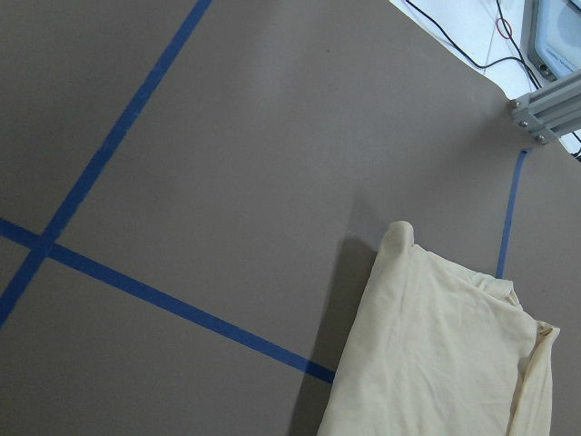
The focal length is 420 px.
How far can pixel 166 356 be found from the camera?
28.9 cm

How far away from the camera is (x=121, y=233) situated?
0.294 m

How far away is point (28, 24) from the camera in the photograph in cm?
29.5

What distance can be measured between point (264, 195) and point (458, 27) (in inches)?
21.76

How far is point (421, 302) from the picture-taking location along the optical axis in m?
0.392

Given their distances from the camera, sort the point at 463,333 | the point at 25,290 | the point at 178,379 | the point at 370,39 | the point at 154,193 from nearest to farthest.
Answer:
the point at 25,290
the point at 178,379
the point at 154,193
the point at 463,333
the point at 370,39

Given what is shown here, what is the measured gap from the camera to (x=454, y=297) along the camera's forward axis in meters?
0.408

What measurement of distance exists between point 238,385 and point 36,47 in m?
0.279

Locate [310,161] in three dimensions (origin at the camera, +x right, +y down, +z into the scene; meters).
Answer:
(0.018, -0.053, 0.380)

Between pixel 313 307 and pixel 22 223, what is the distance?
0.218 meters

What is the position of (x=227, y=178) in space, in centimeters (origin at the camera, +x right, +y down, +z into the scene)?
(-5.1, -3.4, 33.9)

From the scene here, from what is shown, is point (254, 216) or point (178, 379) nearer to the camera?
point (178, 379)

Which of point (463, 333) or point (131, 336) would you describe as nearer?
point (131, 336)

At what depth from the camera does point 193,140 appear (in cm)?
33.3

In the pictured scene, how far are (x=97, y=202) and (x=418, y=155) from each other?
31.3 centimetres

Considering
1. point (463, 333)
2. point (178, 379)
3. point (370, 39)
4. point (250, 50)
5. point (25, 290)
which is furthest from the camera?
point (370, 39)

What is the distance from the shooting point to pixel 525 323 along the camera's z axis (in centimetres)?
44.2

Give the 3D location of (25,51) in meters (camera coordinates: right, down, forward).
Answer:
(-0.184, -0.117, 0.291)

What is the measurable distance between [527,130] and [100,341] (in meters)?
0.530

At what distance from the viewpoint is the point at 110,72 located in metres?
0.315

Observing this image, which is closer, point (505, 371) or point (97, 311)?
point (97, 311)

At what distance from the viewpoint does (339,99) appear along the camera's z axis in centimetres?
41.1

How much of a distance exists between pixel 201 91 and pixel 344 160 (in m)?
0.142
